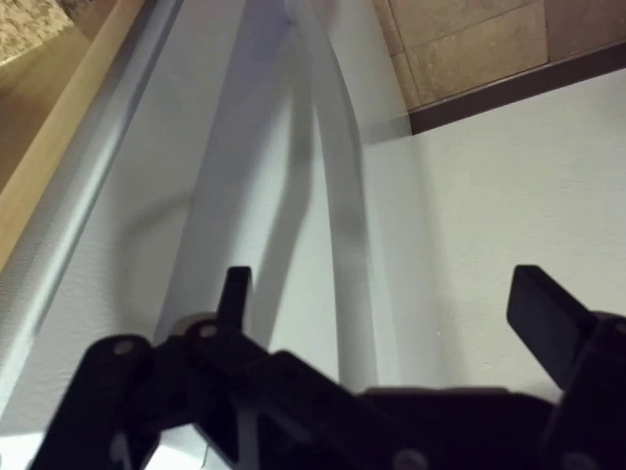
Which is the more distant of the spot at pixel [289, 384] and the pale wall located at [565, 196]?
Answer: pale wall located at [565, 196]
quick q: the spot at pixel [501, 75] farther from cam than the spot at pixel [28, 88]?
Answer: Yes.
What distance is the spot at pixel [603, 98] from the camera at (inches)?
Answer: 46.6
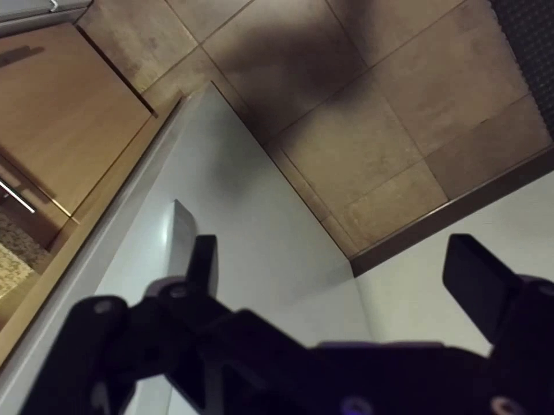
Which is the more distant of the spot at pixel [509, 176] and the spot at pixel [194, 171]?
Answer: spot at pixel [509, 176]
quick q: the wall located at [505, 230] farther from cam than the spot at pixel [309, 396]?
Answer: Yes.
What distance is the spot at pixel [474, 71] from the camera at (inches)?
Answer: 49.2
